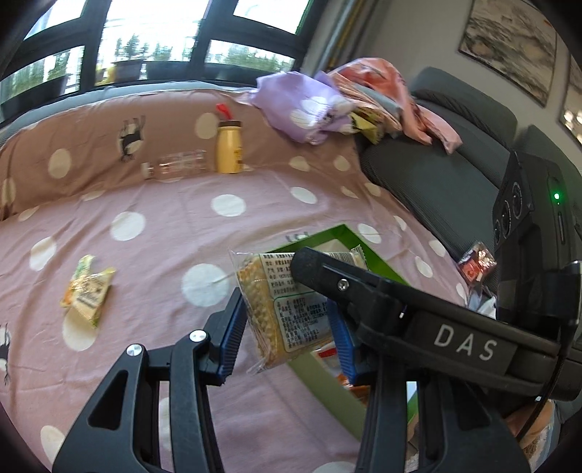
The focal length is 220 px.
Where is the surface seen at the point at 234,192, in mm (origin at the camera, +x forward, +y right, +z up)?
(467, -123, 99)

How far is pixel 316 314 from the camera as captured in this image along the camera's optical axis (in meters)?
0.115

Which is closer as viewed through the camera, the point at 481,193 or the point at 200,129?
the point at 200,129

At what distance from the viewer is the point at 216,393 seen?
19.1cm

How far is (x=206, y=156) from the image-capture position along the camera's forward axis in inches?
19.66

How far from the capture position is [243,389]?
0.671ft

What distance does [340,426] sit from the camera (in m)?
0.191

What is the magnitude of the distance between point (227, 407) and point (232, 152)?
0.519 metres

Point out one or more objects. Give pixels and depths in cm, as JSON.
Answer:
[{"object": "bed", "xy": [164, 218], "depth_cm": 35.2}]

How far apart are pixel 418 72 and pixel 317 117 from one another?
2.935 ft

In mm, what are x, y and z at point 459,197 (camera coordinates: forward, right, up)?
(617, 595, 142)

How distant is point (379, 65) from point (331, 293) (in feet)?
3.038

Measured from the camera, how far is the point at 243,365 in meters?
0.226

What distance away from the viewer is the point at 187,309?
0.839ft

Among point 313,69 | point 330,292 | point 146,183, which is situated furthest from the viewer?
point 313,69

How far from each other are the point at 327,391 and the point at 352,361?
0.171 meters

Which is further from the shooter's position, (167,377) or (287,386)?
(287,386)

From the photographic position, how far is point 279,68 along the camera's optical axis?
3.738 feet
